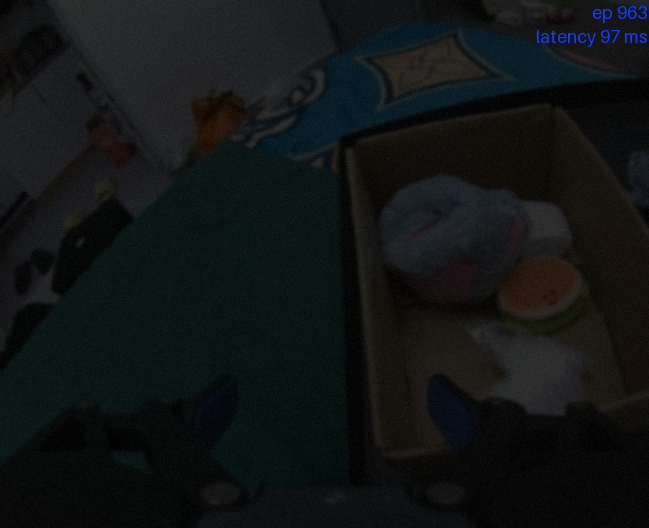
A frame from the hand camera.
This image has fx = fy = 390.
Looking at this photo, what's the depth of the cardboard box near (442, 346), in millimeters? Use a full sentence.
Judging by eye, the cardboard box near (442, 346) is 242 mm from the camera.
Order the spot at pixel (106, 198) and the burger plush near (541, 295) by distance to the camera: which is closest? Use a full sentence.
Comparing how far the spot at pixel (106, 198) and the burger plush near (541, 295) are from the camera, the nearer is the burger plush near (541, 295).
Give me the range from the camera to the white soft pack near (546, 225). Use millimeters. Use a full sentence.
Measured from the camera, the white soft pack near (546, 225) is 223 mm away.
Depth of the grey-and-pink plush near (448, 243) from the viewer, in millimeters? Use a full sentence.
The grey-and-pink plush near (448, 243) sits 209 mm from the camera.
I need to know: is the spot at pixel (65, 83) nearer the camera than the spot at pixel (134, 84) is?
no
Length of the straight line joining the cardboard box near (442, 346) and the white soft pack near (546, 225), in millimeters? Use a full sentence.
The straight-line distance between the cardboard box near (442, 346) and the white soft pack near (546, 225) is 108 mm.
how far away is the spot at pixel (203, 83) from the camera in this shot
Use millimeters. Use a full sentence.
The camera is separated from the spot at pixel (203, 83) by 1287 mm.
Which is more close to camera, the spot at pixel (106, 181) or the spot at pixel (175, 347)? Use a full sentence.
Of the spot at pixel (106, 181) and the spot at pixel (175, 347), nearest the camera position is the spot at pixel (175, 347).
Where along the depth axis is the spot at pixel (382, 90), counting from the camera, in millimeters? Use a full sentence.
The spot at pixel (382, 90) sits 476 mm from the camera.
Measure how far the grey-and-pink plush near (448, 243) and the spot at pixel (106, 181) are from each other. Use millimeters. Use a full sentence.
A straight line from the grey-and-pink plush near (448, 243) to the spot at pixel (106, 181) would be 1855 mm long.
